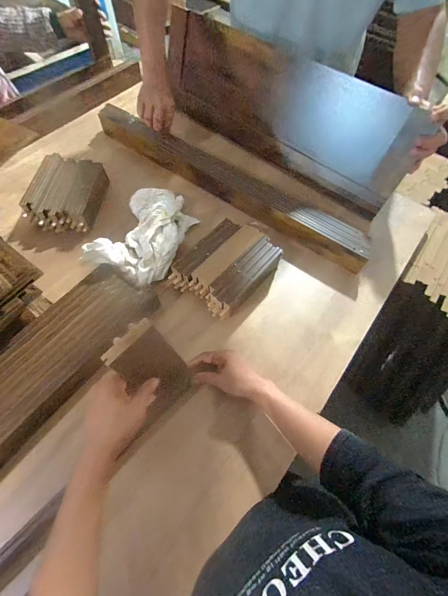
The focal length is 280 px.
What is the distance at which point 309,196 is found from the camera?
803mm

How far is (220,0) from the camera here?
734 mm

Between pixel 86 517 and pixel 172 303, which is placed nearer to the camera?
pixel 86 517

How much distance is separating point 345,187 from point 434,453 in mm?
1321

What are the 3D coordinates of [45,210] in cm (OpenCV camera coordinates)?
(-41.6, -20.5, 65.2)

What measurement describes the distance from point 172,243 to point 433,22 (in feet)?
2.622

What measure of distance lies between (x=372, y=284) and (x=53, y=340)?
66.8 centimetres

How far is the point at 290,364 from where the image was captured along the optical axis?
553 mm

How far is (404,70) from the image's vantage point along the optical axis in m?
0.691

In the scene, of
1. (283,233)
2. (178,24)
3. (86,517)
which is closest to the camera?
(86,517)

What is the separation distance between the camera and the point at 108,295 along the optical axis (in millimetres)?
557

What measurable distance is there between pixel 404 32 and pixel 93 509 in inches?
44.17

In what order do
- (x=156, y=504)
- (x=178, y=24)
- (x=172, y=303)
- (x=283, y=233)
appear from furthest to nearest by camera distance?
(x=178, y=24), (x=283, y=233), (x=172, y=303), (x=156, y=504)

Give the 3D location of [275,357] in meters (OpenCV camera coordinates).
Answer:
(0.103, 0.118, 0.559)

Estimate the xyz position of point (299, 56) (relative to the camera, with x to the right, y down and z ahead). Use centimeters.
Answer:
(20.7, -66.5, 76.7)

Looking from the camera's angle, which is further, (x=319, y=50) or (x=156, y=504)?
(x=319, y=50)

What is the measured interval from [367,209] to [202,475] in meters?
0.699

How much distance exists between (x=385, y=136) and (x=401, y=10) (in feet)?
1.168

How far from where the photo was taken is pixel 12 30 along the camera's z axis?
2.824ft

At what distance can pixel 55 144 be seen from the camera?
81.5cm

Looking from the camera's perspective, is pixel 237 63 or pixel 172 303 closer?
pixel 172 303

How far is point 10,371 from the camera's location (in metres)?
0.477

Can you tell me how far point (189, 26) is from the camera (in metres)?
0.777
